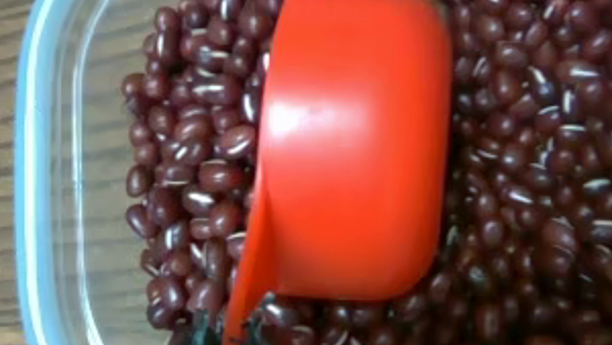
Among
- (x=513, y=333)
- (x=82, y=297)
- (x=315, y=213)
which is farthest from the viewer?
(x=82, y=297)

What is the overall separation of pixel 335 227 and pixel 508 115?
49mm

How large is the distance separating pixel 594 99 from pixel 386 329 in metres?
0.060

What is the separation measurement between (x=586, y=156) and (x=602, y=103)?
0.011 meters

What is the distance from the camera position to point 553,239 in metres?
0.131

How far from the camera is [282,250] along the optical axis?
0.373 ft

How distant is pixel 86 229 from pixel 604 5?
15.1cm

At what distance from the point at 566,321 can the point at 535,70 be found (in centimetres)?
4.9

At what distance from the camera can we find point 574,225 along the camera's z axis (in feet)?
0.433

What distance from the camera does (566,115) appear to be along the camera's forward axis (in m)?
0.135

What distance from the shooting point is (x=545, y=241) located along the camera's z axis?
0.132 metres

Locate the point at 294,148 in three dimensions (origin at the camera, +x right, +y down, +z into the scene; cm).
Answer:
(-0.2, -0.4, 11.0)

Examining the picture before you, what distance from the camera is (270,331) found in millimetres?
90

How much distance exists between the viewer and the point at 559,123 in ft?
0.443

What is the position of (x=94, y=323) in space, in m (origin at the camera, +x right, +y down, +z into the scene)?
(-0.063, 0.045, 0.196)

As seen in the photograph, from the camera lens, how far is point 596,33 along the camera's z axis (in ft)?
0.440

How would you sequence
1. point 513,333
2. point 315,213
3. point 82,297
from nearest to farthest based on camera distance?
1. point 315,213
2. point 513,333
3. point 82,297

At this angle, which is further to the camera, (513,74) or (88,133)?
(88,133)

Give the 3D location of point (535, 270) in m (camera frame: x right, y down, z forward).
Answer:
(0.044, 0.018, 0.133)

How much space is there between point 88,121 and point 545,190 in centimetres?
13.6

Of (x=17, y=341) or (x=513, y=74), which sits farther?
(x=17, y=341)

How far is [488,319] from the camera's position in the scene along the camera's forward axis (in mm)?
131

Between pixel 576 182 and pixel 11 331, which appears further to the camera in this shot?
pixel 11 331
